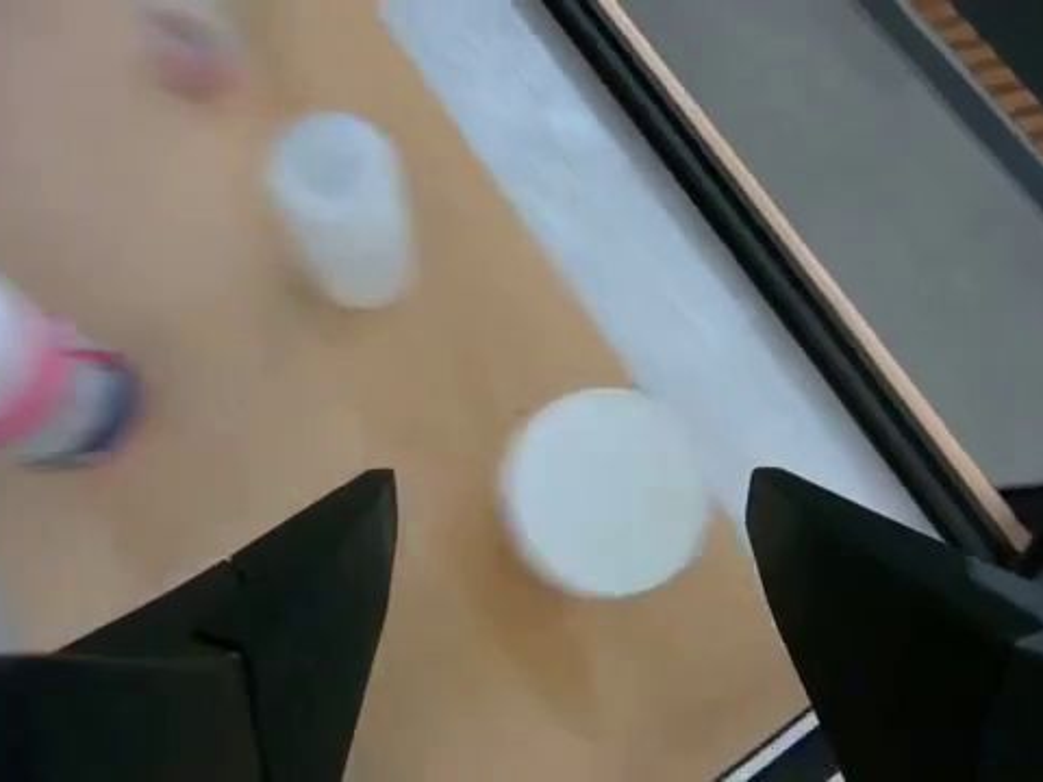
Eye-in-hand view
[request] The white-capped translucent bottle at (337, 185) — how wide is it in reality? Answer in a sentence.
[reply] The real-world width of the white-capped translucent bottle at (337, 185) is close to 0.031 m.
[request] How far off is the white-capped translucent bottle at (337, 185) from whoever took this picture? Answer in a sentence.
[reply] Looking through the camera, the white-capped translucent bottle at (337, 185) is about 0.172 m away.
